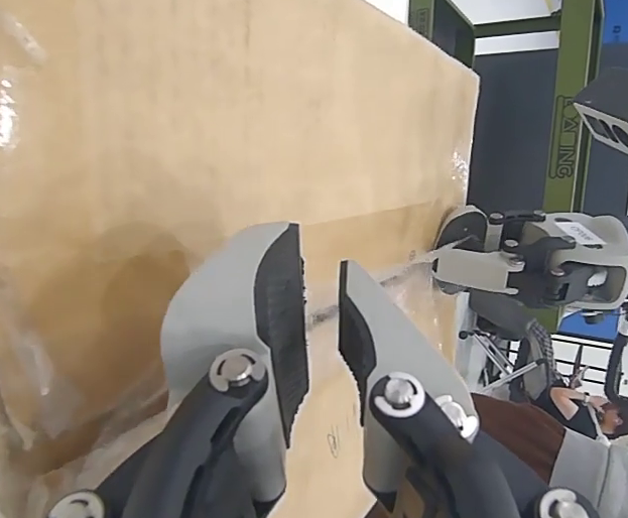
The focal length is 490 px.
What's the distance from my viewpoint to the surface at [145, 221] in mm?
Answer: 111 mm.
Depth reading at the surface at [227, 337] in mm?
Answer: 97 mm.
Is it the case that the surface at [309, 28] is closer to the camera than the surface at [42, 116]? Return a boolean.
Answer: False
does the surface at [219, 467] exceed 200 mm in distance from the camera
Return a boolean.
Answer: False
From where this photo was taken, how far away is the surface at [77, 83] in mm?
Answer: 93 mm.
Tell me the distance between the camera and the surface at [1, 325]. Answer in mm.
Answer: 85 mm.
